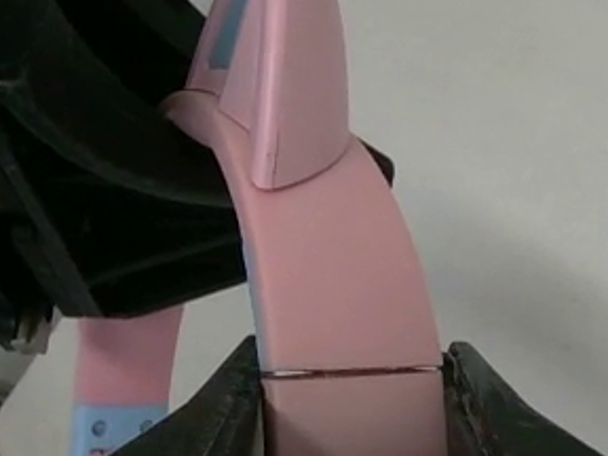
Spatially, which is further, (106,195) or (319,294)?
(106,195)

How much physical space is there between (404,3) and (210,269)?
469 mm

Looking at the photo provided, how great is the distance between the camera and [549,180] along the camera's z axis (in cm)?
49.3

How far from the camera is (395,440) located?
12.0 cm

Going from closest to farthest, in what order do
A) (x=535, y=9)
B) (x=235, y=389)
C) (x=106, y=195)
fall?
(x=235, y=389)
(x=106, y=195)
(x=535, y=9)

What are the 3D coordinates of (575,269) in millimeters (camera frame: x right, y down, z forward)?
(153, 24, 460)

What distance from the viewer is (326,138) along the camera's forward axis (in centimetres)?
12.6

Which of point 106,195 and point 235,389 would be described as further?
point 106,195

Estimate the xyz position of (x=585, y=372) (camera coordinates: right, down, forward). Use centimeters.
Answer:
(15.0, 7.8, 43.4)

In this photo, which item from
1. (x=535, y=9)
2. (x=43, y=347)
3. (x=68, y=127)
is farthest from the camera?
(x=535, y=9)

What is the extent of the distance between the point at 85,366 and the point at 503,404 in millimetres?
166

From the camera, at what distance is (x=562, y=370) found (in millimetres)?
442

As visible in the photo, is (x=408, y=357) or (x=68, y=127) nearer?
(x=408, y=357)

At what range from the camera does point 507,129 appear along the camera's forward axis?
0.528 meters

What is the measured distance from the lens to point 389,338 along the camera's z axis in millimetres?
121

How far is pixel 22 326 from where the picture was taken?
205 mm

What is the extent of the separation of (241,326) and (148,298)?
1.314 feet

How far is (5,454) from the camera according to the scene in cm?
73.7

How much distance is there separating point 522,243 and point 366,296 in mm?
386

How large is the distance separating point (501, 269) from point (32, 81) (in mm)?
387

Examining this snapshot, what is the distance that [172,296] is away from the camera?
0.219m

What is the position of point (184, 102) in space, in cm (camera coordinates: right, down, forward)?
(-2.6, -2.7, 18.2)
